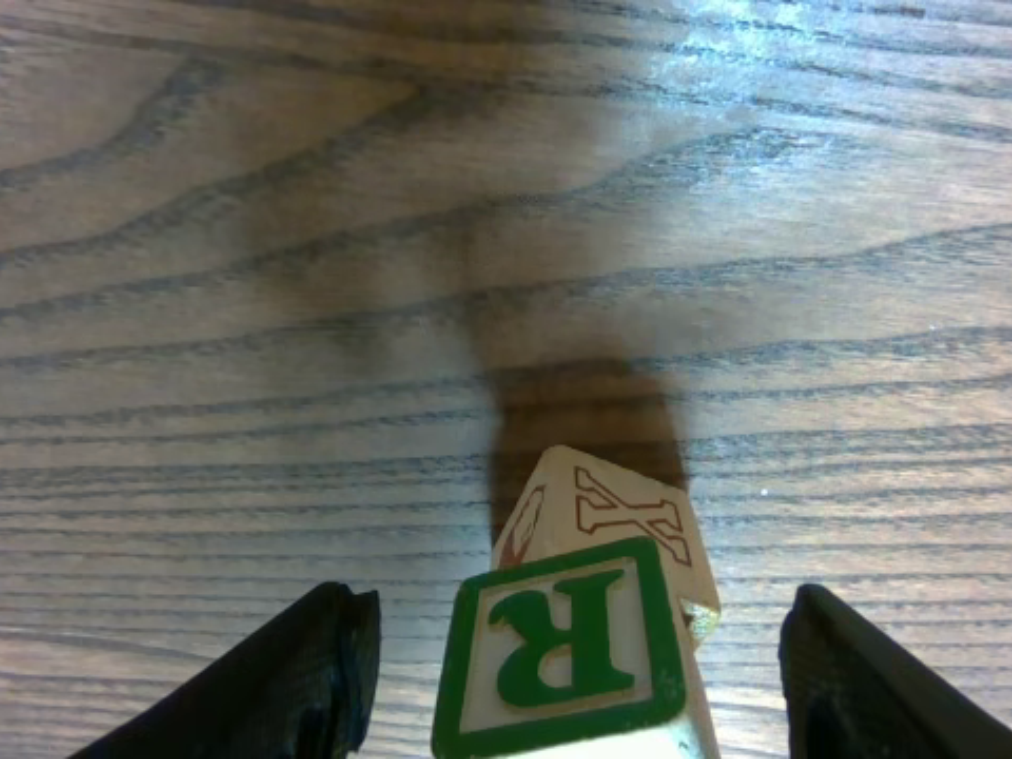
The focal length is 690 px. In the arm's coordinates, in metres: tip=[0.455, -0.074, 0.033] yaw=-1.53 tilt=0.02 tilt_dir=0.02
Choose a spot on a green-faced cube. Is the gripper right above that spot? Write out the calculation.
Green-faced cube: at (570, 673)
Where the gripper would land: (552, 542)
Offset right in the image ~ 0.002 m
Offset up in the image ~ 0.008 m (as if seen from straight overhead; perspective puts the point's pixel below the landing spot)
Image right, in the arm's axes = (cos(yaw), sin(yaw)) = (cos(-1.53), sin(-1.53)) = (0.041, -0.999)
Image up, in the arm's axes = (-sin(yaw), cos(yaw)) = (0.999, 0.041)
Move = offset right * image right + offset up * image up = 0.002 * (0.041, -0.999) + 0.008 * (0.999, 0.041) = (0.008, -0.002) m
New position = tip + move = (0.455, -0.074) + (0.008, -0.002) = (0.463, -0.076) m
Length of the move = sqrt(0.008**2 + (-0.002)**2) = 0.008 m
Lined up (within 0.02 m)? 0.008 < 0.02, so yes
